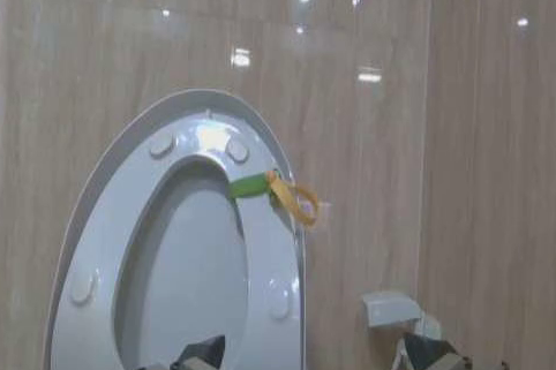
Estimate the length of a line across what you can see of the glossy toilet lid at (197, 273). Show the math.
True size ≈ 36.9 cm
Edges: (57, 273), (302, 273)
Size in pixels = 302 − 57 = 245 px
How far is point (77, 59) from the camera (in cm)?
90.5
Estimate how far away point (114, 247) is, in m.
0.578
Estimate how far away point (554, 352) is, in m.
0.467
